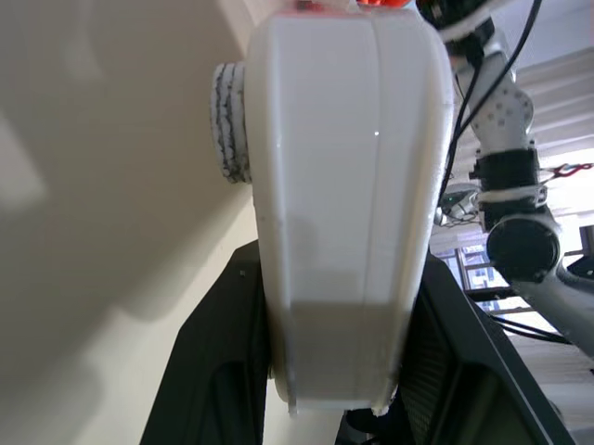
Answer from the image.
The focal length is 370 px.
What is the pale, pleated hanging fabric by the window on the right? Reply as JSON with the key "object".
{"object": "curtain"}
Estimate depth: the surface at (272, 295).
6.5 cm.
So how far is the surface at (471, 57) from the box at (343, 186)?
35.6 cm.
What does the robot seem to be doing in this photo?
It seems to be holding a glossy white object between its gripper's dark fingers.
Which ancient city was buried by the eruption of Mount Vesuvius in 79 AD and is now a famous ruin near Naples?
Pompeii
what is the distance from camera to the surface at (471, 57) minus the distance to the box at (343, 186)
28.2 cm.
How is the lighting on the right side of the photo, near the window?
It is very bright there, with parts of the window and curtains washed out.
Check whether the surface at (505, 120) lies at a greater depth than the surface at (344, 108).
Yes.
